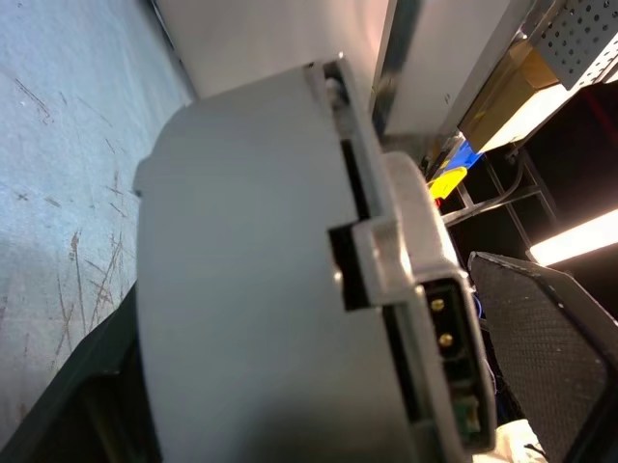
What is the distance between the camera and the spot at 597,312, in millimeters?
67
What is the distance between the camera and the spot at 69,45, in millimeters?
222
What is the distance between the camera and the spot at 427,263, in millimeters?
61
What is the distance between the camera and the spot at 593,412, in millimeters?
60
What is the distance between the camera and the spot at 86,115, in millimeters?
210
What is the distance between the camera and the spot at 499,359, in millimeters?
89
